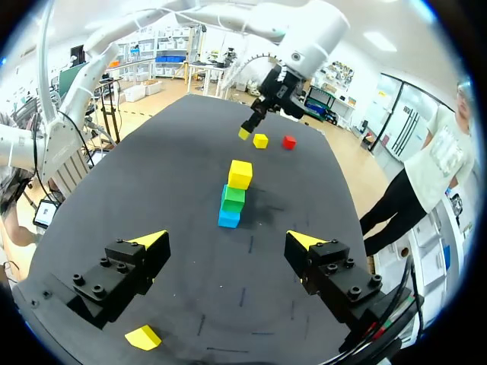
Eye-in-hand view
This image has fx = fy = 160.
Width across the yellow cube at (x=240, y=170), please. Report lengths in centimetres.
approx. 3.2cm
What distance separates the yellow cube at (x=240, y=170) from the camera? Report lengths in centimetres.
approx. 23.1cm
the depth at the green cube at (x=232, y=197)? Report lengths in centimetres.
approx. 23.3cm
